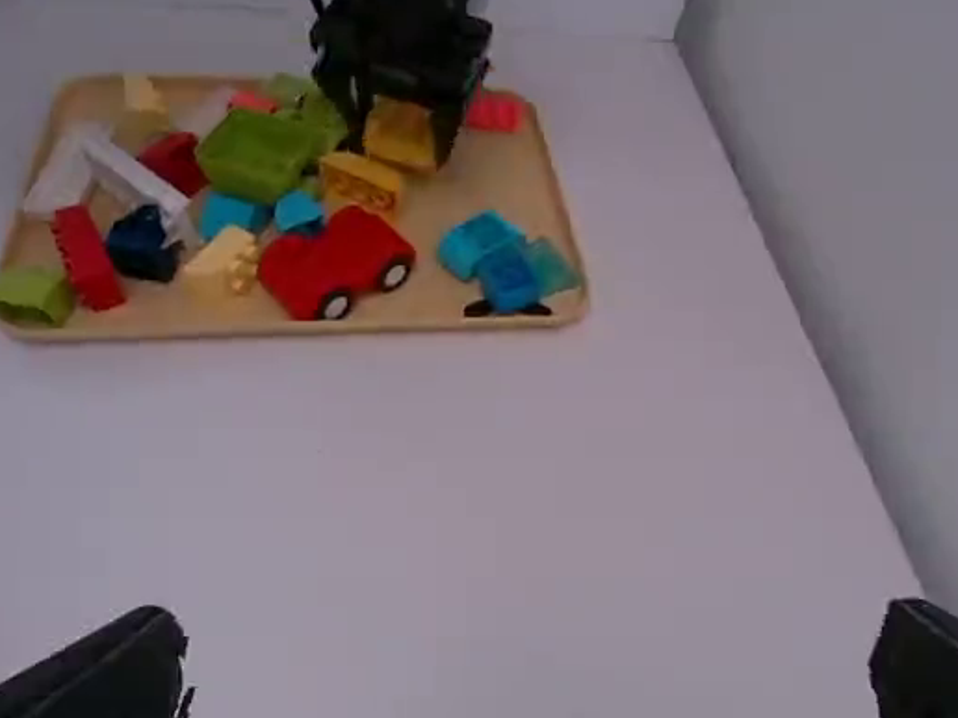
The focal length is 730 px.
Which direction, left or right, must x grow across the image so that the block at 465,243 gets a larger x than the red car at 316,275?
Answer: Right.
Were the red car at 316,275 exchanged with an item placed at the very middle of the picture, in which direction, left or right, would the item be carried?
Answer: Left.
